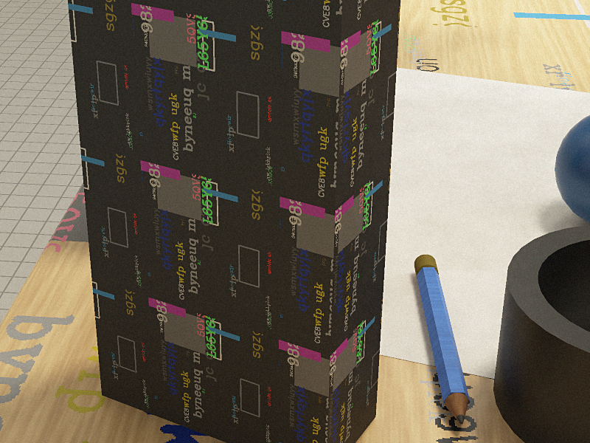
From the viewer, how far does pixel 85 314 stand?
0.447 meters

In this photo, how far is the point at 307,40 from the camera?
0.293m

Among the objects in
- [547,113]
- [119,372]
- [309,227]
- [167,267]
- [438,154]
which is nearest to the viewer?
[309,227]

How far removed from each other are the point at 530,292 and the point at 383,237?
61 millimetres

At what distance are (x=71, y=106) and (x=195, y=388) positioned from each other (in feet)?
8.351

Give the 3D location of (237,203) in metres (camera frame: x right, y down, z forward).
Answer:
(-0.018, -0.005, 0.329)

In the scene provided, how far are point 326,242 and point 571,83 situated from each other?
422mm

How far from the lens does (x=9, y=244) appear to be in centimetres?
217.9

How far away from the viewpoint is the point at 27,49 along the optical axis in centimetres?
322.9

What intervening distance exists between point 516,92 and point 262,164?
0.394m

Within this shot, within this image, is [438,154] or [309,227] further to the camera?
[438,154]

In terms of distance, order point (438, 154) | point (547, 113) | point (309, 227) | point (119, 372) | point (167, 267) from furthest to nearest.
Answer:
point (547, 113)
point (438, 154)
point (119, 372)
point (167, 267)
point (309, 227)

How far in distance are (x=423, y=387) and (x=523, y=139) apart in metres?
0.247

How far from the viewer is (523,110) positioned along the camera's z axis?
2.137 feet

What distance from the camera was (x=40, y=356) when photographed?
42.0cm

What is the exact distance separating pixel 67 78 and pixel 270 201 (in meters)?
2.791

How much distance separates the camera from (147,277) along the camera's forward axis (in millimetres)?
361

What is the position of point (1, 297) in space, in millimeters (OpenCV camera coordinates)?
(-541, 141, 1999)

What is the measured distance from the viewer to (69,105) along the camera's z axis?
2835mm

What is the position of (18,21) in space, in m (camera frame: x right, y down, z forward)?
(-0.883, -0.641, 3.468)

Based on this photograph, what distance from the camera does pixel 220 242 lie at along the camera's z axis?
338mm

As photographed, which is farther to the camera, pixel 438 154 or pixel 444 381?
pixel 438 154

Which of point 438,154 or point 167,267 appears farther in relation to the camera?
point 438,154
